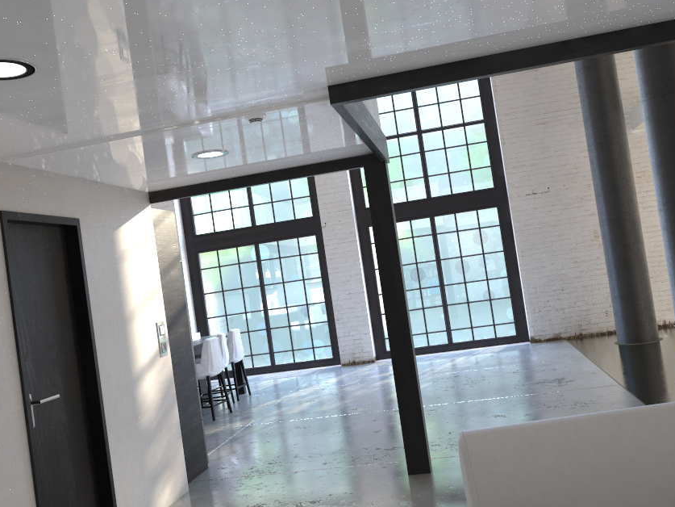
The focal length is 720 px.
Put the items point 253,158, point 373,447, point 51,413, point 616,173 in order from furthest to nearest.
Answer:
point 616,173 → point 373,447 → point 253,158 → point 51,413

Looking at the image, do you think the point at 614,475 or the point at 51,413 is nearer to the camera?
the point at 614,475

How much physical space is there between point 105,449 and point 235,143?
2.00 m

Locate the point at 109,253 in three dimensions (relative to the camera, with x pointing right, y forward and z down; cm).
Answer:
(-151, 475, 0)

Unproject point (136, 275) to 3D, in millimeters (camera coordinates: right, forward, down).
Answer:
(-1429, 5090, 158)

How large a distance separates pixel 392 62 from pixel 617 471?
1798 millimetres

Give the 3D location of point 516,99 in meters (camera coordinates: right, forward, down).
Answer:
(2.80, 11.18, -2.40)

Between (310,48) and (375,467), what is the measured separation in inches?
140

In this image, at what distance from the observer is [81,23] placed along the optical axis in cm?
213

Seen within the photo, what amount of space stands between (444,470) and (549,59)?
3042 millimetres

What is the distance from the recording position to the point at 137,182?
500cm

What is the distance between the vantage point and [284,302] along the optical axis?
12.1m

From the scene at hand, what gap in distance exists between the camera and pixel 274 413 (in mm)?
8158

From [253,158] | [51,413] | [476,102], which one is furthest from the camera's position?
[476,102]

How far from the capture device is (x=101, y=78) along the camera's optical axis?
2.65m

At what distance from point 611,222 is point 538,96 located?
2.59 metres

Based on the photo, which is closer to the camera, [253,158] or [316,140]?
[316,140]

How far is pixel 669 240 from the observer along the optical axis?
667 centimetres

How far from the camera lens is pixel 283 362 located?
12147 millimetres

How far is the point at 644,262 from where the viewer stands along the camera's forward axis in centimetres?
956

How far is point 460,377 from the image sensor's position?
884cm

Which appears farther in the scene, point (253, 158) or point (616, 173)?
point (616, 173)

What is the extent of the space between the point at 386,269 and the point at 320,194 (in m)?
6.81
